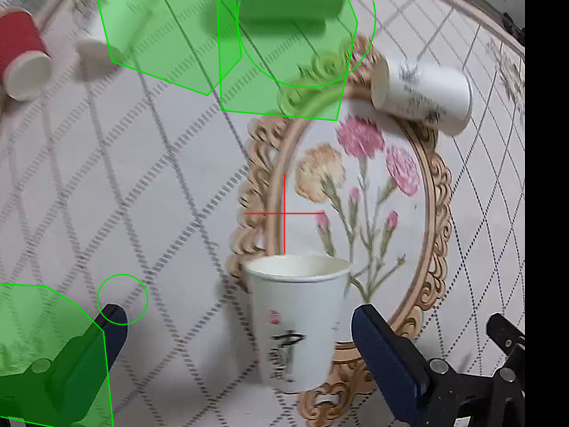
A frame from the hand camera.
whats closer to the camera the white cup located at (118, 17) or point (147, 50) the white cup located at (118, 17)
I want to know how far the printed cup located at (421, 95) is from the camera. around 21.3 cm
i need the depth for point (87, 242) around 23.0 cm
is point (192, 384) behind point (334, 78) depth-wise no
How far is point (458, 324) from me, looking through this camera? around 25.9 cm
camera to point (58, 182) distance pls around 23.3 cm
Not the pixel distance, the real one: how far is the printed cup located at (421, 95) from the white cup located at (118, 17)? around 29.9 cm
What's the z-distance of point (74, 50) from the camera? around 24.9 cm
